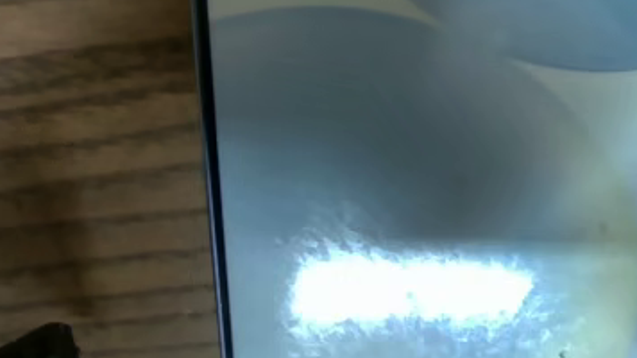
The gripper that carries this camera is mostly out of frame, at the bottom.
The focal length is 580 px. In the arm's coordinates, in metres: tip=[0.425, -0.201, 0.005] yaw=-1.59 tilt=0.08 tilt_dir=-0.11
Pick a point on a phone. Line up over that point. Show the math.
Phone: at (485, 40)
Spot straight below the gripper: (355, 353)
Offset right in the image ~ 0.016 m
Offset up in the image ~ 0.051 m
Image right, in the arm's axes = (cos(yaw), sin(yaw)) = (cos(-1.59), sin(-1.59)) = (-0.019, -1.000)
Image up, in the arm's axes = (-sin(yaw), cos(yaw)) = (1.000, -0.019)
Move = offset right * image right + offset up * image up = 0.016 * (-0.019, -1.000) + 0.051 * (1.000, -0.019) = (0.051, -0.017) m
Goal = tip + move = (0.425, -0.201) + (0.051, -0.017) = (0.476, -0.218) m
Distance to move = sqrt(0.051**2 + (-0.017)**2) = 0.054 m
Lined up to begin with (within 0.02 m)? 0.054 >= 0.02, so no
